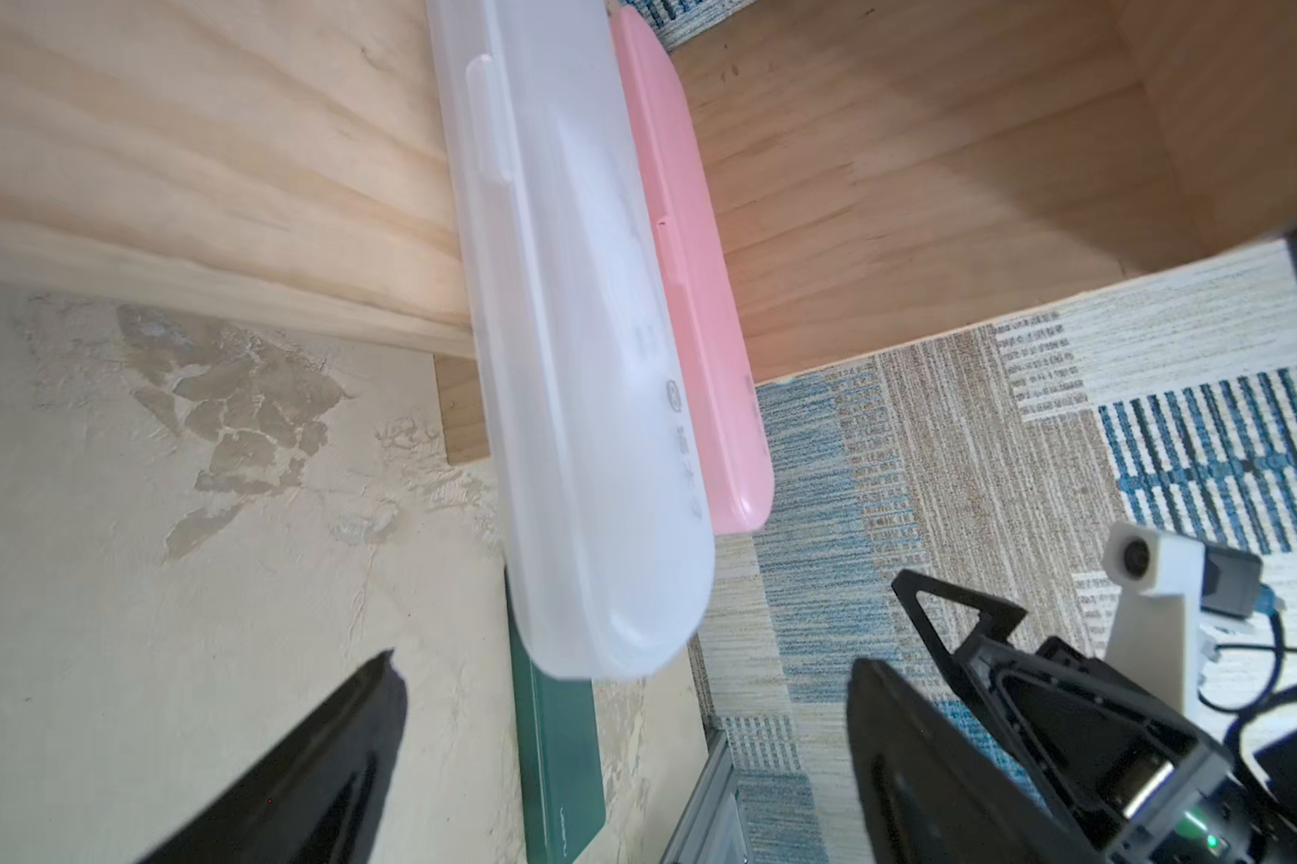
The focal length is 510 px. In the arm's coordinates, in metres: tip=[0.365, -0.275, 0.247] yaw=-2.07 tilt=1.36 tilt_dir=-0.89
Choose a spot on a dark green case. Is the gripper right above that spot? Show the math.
Dark green case: at (561, 776)
Spot straight below the gripper: (616, 685)
Offset right in the image ~ 0.275 m, after correcting for the viewing angle (in raw pixels, the point is left of the landing spot)
Offset up in the image ~ 0.005 m, after correcting for the viewing angle (in raw pixels, the point is below the landing spot)
Image right, in the arm's axes = (cos(yaw), sin(yaw)) = (cos(-2.07), sin(-2.07)) = (-0.479, -0.878)
Image up, in the arm's axes = (-sin(yaw), cos(yaw)) = (0.878, -0.479)
Move = offset right * image right + offset up * image up = 0.275 * (-0.479, -0.878) + 0.005 * (0.878, -0.479) = (-0.127, -0.244) m
New position = tip + move = (0.365, -0.275) + (-0.127, -0.244) = (0.238, -0.519) m
Distance to move = sqrt((-0.127)**2 + (-0.244)**2) = 0.275 m
Lined up (within 0.02 m)? 0.275 >= 0.02, so no
